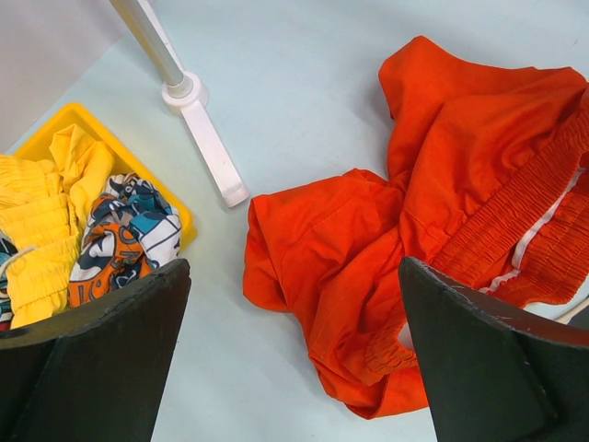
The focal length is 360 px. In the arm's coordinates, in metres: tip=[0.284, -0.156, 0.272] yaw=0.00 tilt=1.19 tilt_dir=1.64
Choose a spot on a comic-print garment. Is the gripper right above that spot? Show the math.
Comic-print garment: pixel (132, 234)
Where the gripper would land: (329, 304)
Offset right in the image ≈ -0.188 m
Offset up in the image ≈ 0.067 m
Image right, in the arm's axes = (cos(yaw), sin(yaw)) = (cos(0.00), sin(0.00)) = (1.000, 0.000)
Image up, in the arm's axes = (-sin(yaw), cos(yaw)) = (0.000, 1.000)
Move = offset right × image right + offset up × image up = -0.188 × (1.000, 0.000) + 0.067 × (0.000, 1.000) = (-0.188, 0.067) m
Goal = tip + move = (0.284, -0.156) + (-0.188, 0.067) = (0.096, -0.089) m
Distance to move = √((-0.188)² + 0.067²) = 0.200 m
Lined up (within 0.02 m)? 0.200 ≥ 0.02, so no
